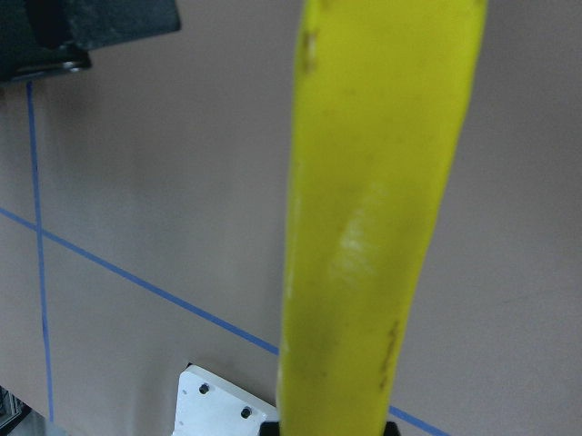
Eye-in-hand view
(1) Find the distance between the spot at (x=366, y=19) and the camera. A rough figure will do. Write numbers in words.
Solution: four inches
(2) The spot at (x=287, y=313) is how far from the camera? A rough figure will do. Write numbers in words.
Solution: five inches
(3) Let me know the depth of the spot at (x=468, y=109). A rough figure will do. Write numbers in words.
Solution: twelve inches
(4) Let me know the depth of the spot at (x=307, y=190). A rough figure will do. Write numbers in words.
Solution: four inches
(5) Can you tell how far the spot at (x=6, y=281) is from the camera? A rough figure will do. Write numbers in words.
Solution: twenty-six inches
(6) what depth is the spot at (x=135, y=64) at
A rough figure will do. Write numbers in words.
Solution: sixteen inches
(7) Range to the spot at (x=406, y=97)? A rough figure will do. Write numbers in words.
Solution: four inches
